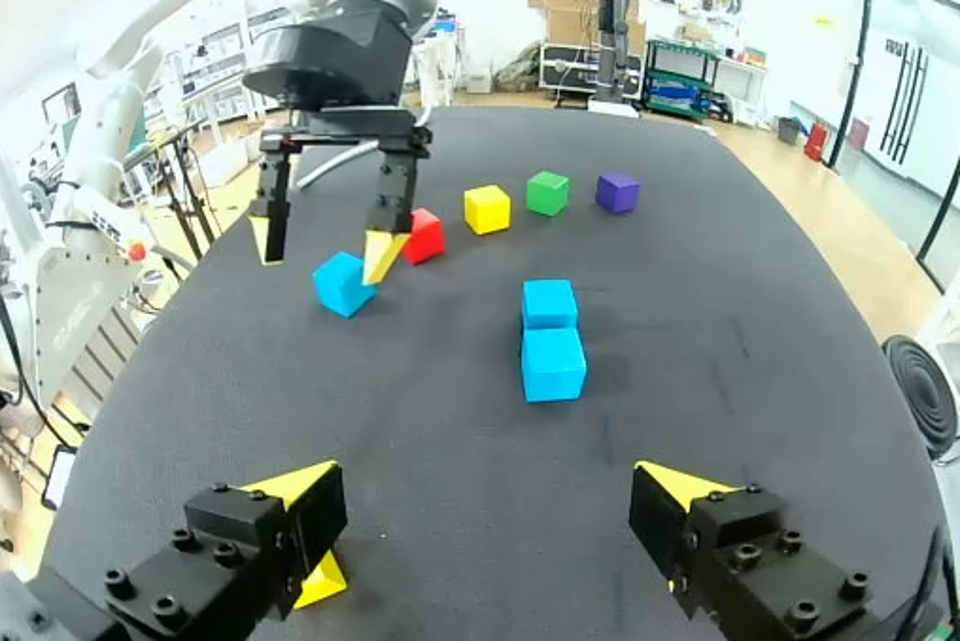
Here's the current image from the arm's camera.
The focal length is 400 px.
I'd like to know the width of the blue cube near (554, 360). Answer in millimeters.

33 mm

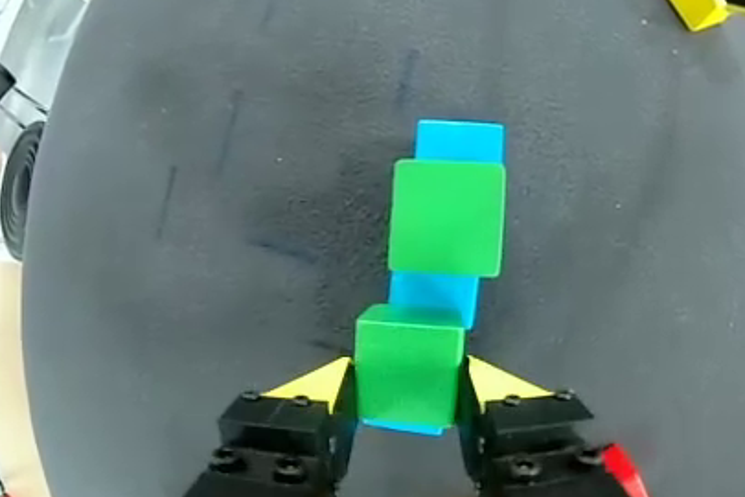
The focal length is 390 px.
I'd like to know the width of the green cube near (447, 203). Answer in millimeters.

30 mm

